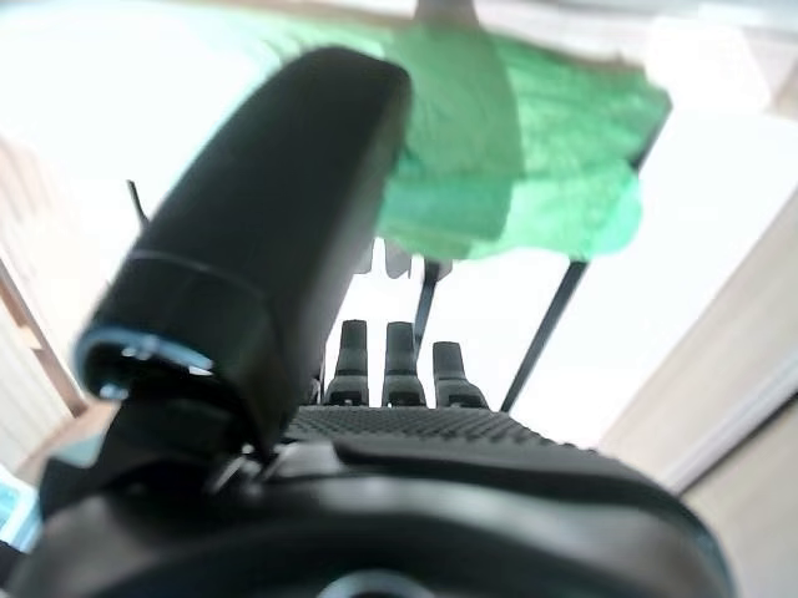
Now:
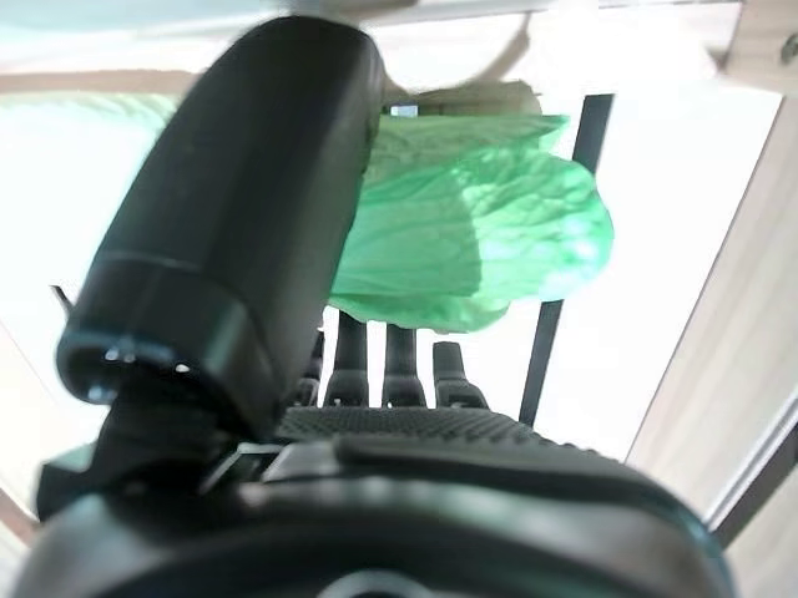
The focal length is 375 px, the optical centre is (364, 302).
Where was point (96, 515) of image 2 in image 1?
on the gripper
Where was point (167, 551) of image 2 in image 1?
on the gripper
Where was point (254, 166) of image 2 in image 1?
moved
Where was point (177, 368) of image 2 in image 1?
on the gripper
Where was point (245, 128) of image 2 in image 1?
moved
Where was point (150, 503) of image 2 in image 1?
on the gripper
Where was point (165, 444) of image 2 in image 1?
on the gripper
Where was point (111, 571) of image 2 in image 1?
on the gripper
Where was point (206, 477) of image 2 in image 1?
on the gripper
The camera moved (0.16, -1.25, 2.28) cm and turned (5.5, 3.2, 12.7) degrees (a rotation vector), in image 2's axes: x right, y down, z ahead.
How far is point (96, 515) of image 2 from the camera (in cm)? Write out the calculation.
Same point in image 1: it moves with the camera, so can't triangulate
Depth by eye ≈ 4.7 cm
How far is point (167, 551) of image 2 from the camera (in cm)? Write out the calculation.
Same point in image 1: it moves with the camera, so can't triangulate
Depth by eye ≈ 4.2 cm
